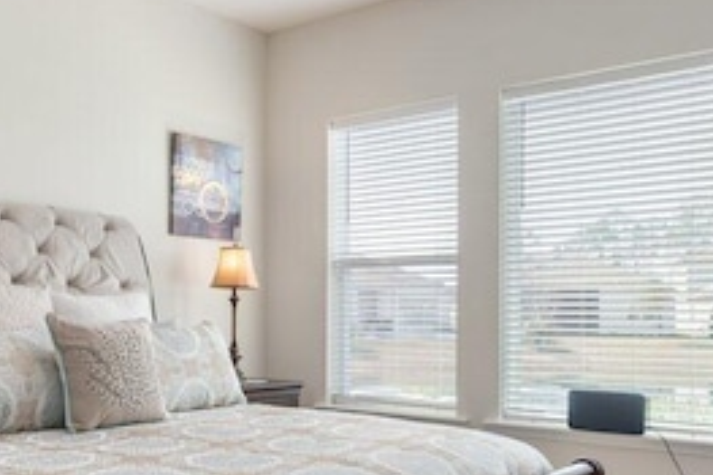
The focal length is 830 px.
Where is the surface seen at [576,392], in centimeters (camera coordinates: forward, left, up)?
(409, -103, -75)

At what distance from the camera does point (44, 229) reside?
3.74 metres

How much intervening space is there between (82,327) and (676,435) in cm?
268

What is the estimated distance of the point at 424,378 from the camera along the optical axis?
4697 mm

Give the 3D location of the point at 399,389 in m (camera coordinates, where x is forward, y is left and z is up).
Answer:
(4.79, -0.23, -0.88)

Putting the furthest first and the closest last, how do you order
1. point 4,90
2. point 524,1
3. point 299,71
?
point 299,71, point 524,1, point 4,90

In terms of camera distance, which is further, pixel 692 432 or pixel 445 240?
pixel 445 240

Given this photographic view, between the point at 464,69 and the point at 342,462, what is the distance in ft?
9.55

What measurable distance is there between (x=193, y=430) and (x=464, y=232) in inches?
88.3

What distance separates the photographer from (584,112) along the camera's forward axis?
4344mm

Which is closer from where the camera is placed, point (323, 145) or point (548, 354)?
point (548, 354)

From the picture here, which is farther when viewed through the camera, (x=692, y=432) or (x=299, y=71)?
(x=299, y=71)

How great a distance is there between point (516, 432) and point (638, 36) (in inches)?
77.0

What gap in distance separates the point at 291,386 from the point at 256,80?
2028 mm

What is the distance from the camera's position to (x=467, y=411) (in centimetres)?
445

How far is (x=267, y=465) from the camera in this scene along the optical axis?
2.15 metres

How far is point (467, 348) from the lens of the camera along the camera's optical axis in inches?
177

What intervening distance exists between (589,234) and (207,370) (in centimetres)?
202

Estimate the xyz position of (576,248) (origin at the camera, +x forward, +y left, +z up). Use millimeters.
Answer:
(4293, -1056, -74)

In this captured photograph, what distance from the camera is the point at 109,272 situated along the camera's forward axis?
3995 mm

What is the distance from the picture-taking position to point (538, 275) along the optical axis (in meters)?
4.38

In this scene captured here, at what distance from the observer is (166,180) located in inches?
183

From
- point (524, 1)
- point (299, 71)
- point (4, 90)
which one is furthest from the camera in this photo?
point (299, 71)
